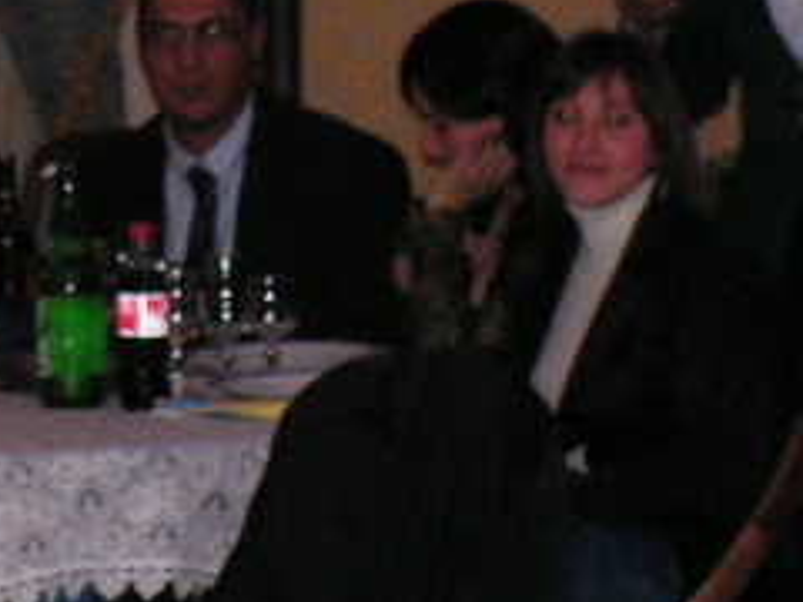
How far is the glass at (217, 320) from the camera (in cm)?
828.5
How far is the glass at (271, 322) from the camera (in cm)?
866.4
